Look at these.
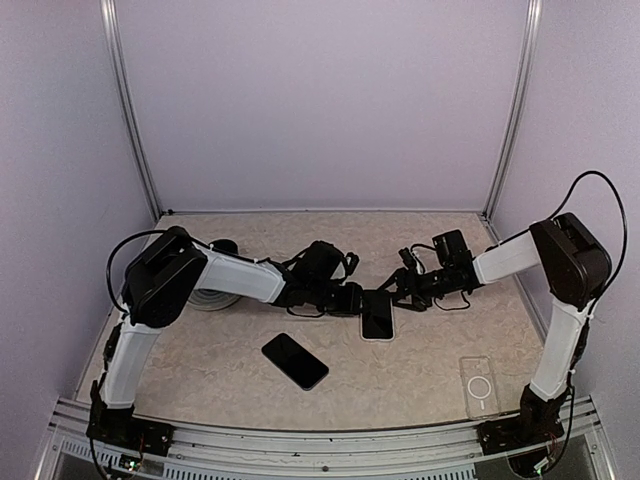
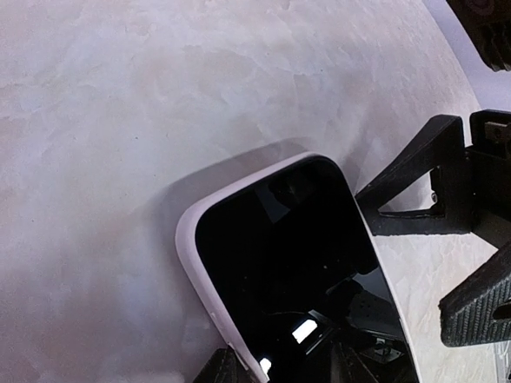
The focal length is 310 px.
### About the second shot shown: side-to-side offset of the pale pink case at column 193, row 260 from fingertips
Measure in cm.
left: 2.7 centimeters

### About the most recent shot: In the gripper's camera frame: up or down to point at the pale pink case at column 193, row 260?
up

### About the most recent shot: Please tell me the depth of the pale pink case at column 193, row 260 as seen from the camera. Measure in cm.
8.8 centimeters

